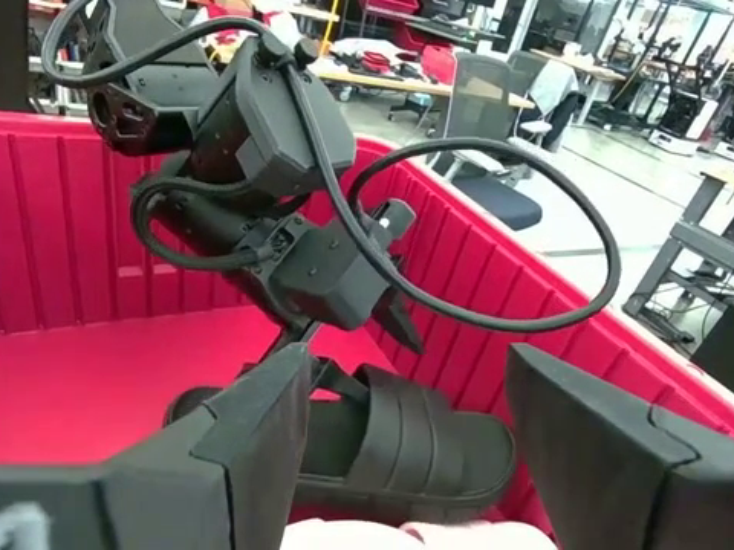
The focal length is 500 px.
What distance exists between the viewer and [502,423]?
0.38 m

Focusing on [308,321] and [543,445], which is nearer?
[543,445]

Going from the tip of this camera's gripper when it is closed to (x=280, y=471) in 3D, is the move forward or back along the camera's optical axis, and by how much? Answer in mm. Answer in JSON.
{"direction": "back", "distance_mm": 29}

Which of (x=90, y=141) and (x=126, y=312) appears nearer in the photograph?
(x=90, y=141)

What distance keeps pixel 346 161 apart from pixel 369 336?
30.4 centimetres

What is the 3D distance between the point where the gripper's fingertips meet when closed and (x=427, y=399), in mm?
262

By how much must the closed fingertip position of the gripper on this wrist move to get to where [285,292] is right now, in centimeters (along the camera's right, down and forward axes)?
(-5.7, -0.9, 18.1)

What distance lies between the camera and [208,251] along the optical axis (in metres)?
0.30

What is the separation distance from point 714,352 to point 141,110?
1947mm

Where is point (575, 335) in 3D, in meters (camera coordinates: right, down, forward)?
(0.138, 0.040, 0.329)

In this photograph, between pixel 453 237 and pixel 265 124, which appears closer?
pixel 265 124

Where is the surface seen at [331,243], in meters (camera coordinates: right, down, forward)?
(-0.021, -0.018, 0.285)

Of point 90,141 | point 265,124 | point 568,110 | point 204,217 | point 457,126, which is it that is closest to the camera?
point 265,124

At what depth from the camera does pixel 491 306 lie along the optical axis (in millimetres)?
387

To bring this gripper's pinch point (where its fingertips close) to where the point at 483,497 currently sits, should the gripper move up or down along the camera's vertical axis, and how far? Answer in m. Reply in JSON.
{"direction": "down", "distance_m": 0.133}

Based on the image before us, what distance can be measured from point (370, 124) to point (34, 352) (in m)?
3.93

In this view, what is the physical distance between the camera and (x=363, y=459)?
31.3 centimetres

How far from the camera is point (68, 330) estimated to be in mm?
454

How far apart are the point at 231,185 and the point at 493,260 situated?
8.38 inches

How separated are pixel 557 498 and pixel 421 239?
371mm

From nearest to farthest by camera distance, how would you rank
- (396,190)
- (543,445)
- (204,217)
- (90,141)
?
(543,445), (204,217), (90,141), (396,190)

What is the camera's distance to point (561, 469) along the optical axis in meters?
0.08

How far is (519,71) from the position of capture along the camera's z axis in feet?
9.71

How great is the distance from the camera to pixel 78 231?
1.362ft

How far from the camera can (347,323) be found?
27.1 cm

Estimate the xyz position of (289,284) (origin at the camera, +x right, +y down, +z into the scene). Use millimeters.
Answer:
(-44, 6, 281)

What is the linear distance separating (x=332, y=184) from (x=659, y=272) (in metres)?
2.69
